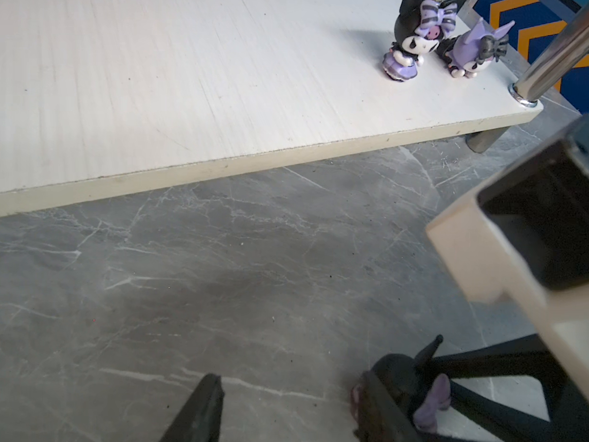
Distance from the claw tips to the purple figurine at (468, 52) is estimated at 0.295 m.
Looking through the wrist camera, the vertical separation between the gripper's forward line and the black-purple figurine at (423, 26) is 0.093 m up.
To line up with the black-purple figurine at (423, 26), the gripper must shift right.
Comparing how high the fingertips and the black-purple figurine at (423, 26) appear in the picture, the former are lower.
